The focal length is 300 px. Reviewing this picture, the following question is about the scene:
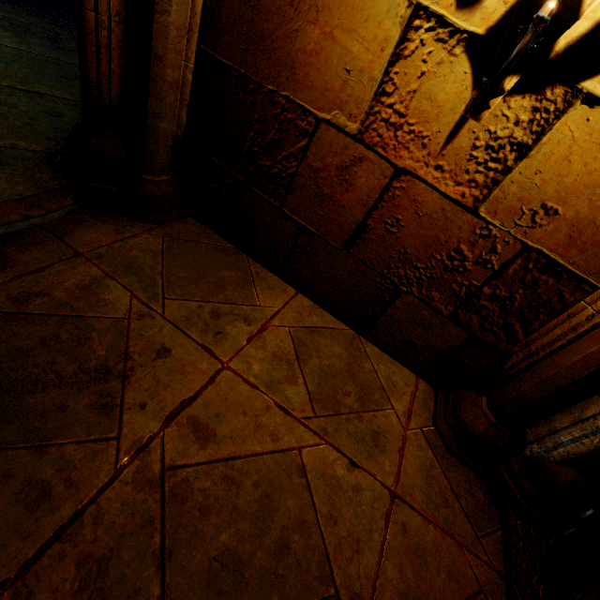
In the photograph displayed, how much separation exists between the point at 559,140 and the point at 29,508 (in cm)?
258

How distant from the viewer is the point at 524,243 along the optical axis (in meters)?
1.60

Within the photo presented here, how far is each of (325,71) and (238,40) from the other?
0.58 m

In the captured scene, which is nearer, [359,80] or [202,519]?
[202,519]

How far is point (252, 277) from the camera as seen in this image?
234 cm

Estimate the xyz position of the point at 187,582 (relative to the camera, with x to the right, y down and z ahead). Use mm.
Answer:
(-400, 1009, 1071)

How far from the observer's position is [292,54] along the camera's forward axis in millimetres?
1662

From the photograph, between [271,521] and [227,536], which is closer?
[227,536]

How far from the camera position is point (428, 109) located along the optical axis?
4.96 ft

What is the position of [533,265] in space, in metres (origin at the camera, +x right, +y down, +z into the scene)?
(1.27, -0.19, 1.63)

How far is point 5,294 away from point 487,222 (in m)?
2.53

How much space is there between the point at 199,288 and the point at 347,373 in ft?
3.82

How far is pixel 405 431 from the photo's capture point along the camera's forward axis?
1908 millimetres

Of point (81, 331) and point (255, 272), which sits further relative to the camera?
point (255, 272)

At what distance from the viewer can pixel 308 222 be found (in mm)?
2104

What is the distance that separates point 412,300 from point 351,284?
0.43m

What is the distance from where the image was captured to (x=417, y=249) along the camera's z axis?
73.3 inches

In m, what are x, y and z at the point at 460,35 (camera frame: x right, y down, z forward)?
(0.72, -1.18, 1.34)

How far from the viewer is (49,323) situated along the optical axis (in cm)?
149

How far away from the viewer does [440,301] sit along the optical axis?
6.41ft

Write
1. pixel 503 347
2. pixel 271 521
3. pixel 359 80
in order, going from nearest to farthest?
1. pixel 271 521
2. pixel 359 80
3. pixel 503 347

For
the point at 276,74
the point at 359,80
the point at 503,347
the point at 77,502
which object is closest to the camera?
the point at 77,502

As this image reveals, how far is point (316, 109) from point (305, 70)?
196 millimetres
